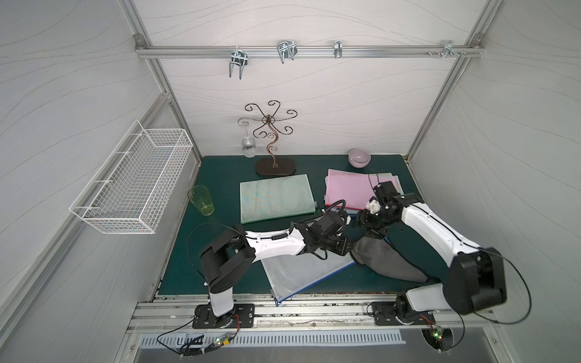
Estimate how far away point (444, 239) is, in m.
0.489
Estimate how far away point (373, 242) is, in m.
0.886
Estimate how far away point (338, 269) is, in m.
0.847
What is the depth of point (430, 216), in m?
0.551
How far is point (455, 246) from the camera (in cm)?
46.3
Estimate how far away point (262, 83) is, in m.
0.939
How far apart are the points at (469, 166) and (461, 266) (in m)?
0.592
